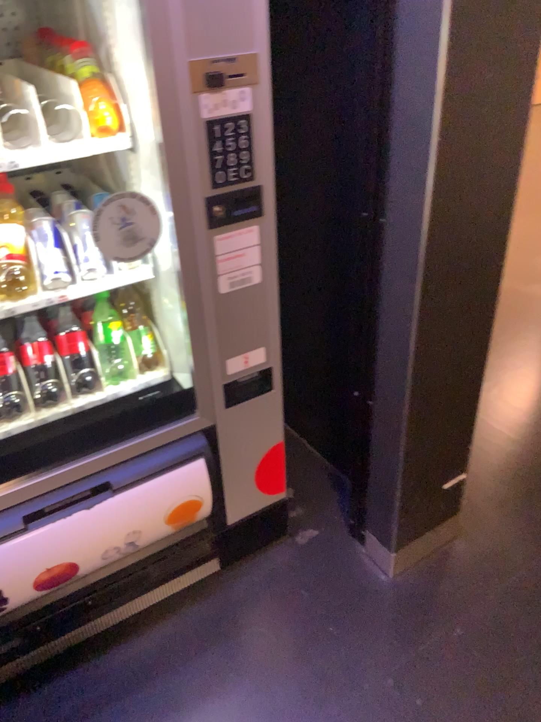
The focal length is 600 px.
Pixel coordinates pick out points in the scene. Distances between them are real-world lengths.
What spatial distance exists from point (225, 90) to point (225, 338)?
19.2 inches

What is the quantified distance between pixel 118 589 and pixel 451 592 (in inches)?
32.9

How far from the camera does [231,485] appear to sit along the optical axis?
147cm

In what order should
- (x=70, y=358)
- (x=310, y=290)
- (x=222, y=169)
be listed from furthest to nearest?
(x=310, y=290) → (x=70, y=358) → (x=222, y=169)

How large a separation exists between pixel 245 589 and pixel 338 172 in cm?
108

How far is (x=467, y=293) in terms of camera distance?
1.23 m

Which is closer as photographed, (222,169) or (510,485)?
(222,169)

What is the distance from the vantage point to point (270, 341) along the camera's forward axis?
53.2 inches

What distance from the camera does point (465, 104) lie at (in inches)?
40.4

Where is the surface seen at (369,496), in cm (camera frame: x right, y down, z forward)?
(27, 38, 161)

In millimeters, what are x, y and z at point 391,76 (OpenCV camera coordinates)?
(207, -469, 1022)

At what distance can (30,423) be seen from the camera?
52.7 inches

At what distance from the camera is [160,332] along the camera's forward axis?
1.44 metres

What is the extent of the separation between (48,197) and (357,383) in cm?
96

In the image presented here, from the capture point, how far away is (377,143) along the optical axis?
1.10 meters

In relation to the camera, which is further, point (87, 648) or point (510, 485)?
point (510, 485)

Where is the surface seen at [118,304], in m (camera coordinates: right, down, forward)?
(-0.37, -0.12, 1.48)

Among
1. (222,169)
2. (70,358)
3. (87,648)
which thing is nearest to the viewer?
(222,169)

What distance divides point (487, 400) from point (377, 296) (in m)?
1.16

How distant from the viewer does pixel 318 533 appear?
67.9 inches

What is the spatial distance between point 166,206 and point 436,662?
118 cm

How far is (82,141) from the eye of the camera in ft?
3.70

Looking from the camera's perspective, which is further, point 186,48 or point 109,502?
point 109,502
